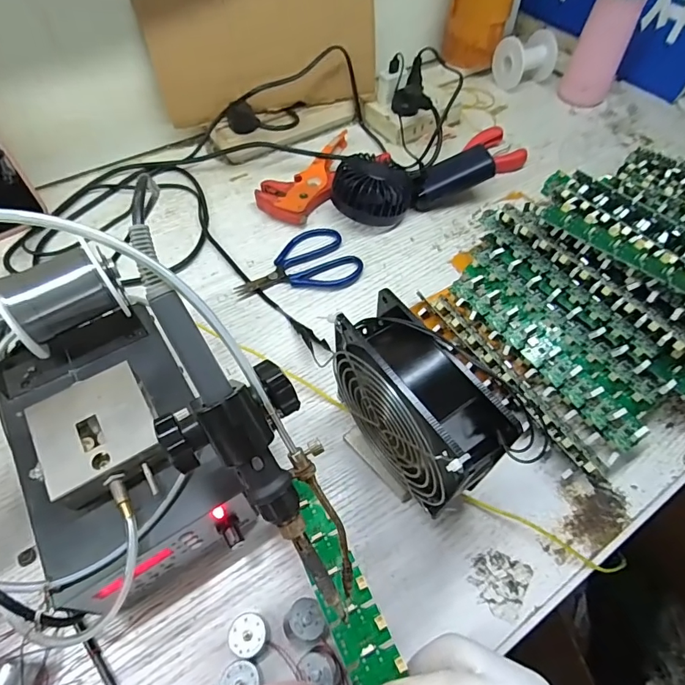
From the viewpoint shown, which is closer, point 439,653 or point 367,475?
point 439,653

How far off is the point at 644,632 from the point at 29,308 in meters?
1.012

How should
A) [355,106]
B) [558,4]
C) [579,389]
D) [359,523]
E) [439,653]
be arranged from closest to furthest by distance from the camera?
[439,653]
[359,523]
[579,389]
[355,106]
[558,4]

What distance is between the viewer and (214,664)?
0.274 metres

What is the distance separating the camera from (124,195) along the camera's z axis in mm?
519

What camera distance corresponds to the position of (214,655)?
277 mm

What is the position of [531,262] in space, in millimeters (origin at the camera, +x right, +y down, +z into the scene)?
(174, -74, 408)

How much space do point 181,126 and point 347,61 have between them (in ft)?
0.712

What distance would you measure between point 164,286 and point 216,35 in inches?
17.71

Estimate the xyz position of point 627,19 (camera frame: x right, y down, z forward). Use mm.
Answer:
(344, -389, 534)

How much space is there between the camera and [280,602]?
0.294 m

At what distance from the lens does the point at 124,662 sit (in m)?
0.276

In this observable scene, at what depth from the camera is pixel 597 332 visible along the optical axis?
1.181 feet

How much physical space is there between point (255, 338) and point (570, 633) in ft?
2.017

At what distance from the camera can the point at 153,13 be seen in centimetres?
46.1

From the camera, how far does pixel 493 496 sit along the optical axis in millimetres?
332

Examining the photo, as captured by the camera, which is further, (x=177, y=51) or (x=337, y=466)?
(x=177, y=51)

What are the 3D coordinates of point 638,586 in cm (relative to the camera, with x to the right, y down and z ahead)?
(52.2, 43.0, 78.0)

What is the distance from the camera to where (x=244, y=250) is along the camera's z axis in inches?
18.58

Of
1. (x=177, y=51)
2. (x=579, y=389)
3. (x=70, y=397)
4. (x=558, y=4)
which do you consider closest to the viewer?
(x=70, y=397)

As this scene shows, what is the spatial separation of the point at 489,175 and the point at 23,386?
1.545 feet

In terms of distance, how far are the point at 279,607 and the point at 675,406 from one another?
35.1cm

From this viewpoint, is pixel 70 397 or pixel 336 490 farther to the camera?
pixel 336 490
